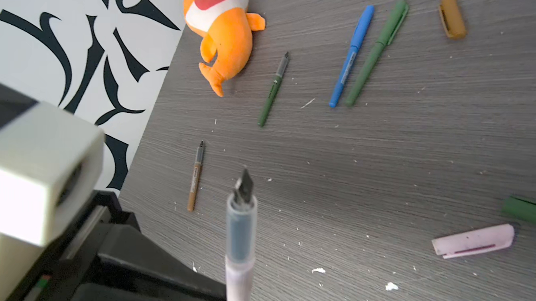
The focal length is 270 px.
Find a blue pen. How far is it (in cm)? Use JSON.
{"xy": [362, 26], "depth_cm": 35.9}
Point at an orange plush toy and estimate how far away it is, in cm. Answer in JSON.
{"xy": [216, 16], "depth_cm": 46.6}
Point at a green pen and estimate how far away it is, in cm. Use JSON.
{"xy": [397, 16], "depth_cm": 33.4}
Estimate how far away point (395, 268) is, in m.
0.26
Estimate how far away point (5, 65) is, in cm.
50.2
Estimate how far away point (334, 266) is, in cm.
29.7
